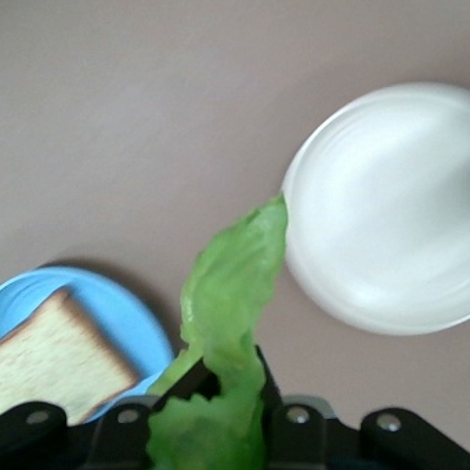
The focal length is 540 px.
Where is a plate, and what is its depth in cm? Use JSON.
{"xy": [416, 201], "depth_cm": 43.9}
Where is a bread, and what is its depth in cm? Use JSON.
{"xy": [57, 360], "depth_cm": 47.6}
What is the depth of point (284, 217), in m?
0.161
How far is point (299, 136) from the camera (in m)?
0.444
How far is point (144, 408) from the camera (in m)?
0.114
